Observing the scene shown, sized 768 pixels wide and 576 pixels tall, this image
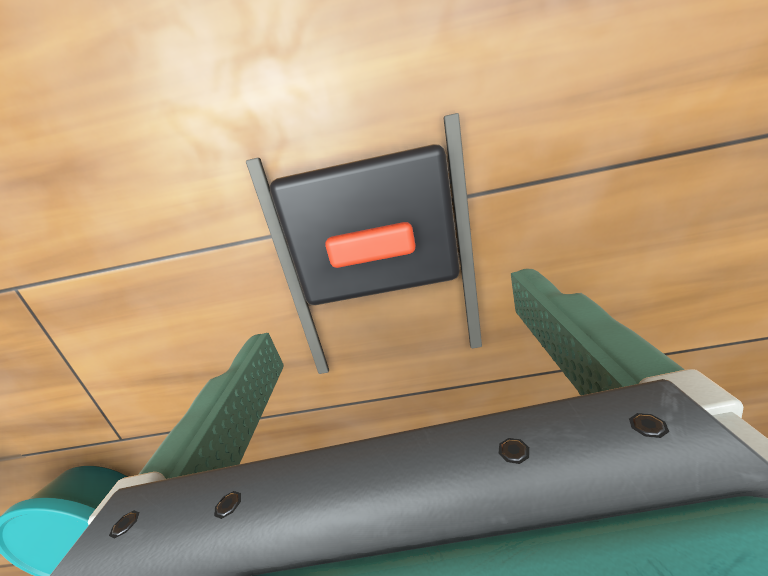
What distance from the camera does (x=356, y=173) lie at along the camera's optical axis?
0.179 meters

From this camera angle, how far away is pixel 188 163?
0.190 meters

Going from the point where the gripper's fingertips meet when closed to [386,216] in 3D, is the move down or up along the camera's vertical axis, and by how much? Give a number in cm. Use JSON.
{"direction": "up", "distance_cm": 5.6}

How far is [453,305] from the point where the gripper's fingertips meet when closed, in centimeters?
8.6

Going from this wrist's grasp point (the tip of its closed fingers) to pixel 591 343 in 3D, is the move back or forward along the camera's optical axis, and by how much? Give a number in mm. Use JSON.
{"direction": "back", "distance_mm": 62}

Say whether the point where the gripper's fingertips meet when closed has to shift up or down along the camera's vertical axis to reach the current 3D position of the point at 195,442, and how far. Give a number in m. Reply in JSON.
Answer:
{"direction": "down", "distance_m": 0.030}

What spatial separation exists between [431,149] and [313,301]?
11.2 centimetres

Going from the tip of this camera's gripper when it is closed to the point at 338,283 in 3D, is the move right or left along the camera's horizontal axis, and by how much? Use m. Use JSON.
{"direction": "left", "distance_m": 0.031}

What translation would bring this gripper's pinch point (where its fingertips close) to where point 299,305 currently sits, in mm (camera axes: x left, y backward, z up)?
(59, -69, 4)

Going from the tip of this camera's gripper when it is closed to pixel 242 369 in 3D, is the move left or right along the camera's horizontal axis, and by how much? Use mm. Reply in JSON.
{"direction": "left", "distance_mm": 57}

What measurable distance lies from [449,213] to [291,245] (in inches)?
3.67

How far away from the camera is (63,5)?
16.1cm

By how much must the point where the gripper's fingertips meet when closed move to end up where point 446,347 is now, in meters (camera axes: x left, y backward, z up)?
(-0.042, -0.087, -0.027)

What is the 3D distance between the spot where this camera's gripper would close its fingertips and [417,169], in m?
0.084

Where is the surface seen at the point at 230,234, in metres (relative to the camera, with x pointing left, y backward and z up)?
(0.095, -0.206, 0.033)

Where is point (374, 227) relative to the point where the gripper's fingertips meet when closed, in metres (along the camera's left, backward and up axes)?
(0.008, -0.038, 0.050)

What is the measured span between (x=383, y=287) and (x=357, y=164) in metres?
0.073

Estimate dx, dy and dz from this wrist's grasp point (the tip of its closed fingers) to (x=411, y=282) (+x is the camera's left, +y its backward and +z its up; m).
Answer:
(-0.014, -0.052, 0.019)

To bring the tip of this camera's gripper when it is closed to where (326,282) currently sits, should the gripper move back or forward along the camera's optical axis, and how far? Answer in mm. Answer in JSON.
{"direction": "forward", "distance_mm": 52}

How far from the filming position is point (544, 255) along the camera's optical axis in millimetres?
211
